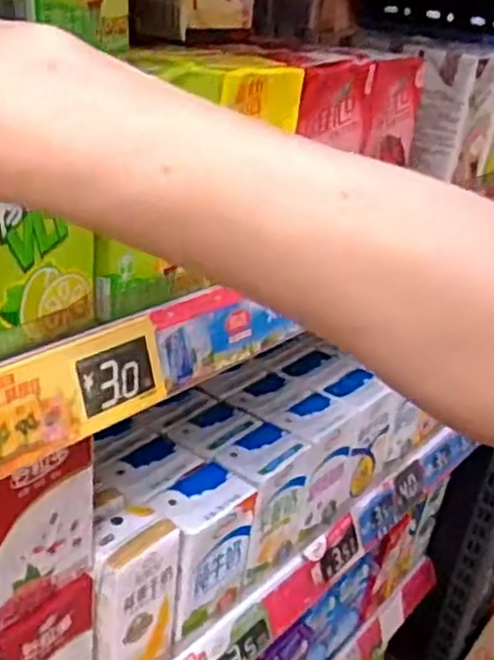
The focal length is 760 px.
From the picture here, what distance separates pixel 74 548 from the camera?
1.246ft

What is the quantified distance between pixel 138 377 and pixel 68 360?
4.0 cm

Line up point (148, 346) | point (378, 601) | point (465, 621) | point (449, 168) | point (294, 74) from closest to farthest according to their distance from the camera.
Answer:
1. point (148, 346)
2. point (294, 74)
3. point (449, 168)
4. point (378, 601)
5. point (465, 621)

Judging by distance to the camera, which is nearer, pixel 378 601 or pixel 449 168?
pixel 449 168

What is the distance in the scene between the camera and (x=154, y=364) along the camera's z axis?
34.6 cm

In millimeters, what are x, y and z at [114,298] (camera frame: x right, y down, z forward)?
(-59, -14, 335)

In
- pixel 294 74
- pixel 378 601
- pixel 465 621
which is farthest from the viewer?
pixel 465 621

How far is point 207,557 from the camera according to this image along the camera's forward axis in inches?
18.48

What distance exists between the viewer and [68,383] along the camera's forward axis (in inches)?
12.13

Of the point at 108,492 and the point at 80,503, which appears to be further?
the point at 108,492

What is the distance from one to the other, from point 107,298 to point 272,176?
15.1 cm

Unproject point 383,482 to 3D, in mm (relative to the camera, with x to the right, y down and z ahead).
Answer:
(120, 135, 666)

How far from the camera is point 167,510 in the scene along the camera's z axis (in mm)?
447

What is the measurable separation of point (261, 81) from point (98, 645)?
31.5cm

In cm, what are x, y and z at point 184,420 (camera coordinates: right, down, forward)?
(-4.5, 6.5, 53.9)

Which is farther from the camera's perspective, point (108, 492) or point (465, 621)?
point (465, 621)

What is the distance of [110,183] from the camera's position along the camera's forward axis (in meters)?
0.196

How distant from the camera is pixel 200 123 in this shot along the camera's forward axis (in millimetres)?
205

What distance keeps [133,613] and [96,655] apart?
1.34 inches

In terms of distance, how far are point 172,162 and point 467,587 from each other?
0.866m

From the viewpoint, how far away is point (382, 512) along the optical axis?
0.658 meters

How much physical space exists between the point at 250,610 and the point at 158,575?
0.407 feet

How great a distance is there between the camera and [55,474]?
349mm
